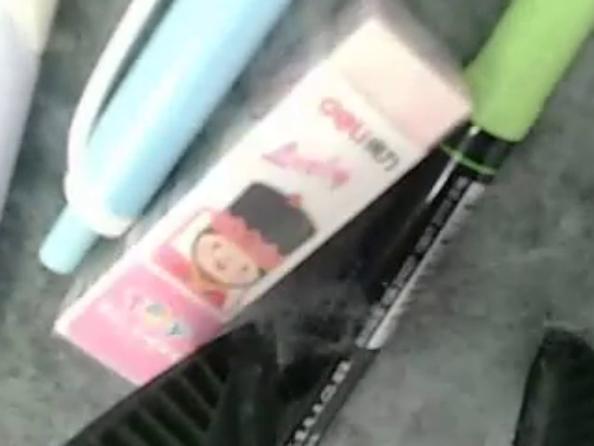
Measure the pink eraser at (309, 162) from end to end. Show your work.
True size ≈ 6.5 cm
Edges: (107, 365), (433, 39)
Apparent size = √((433 - 107)² + (365 - 39)²) = 461 px
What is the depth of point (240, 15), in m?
0.10
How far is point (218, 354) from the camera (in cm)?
11.9
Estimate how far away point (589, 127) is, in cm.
11.2
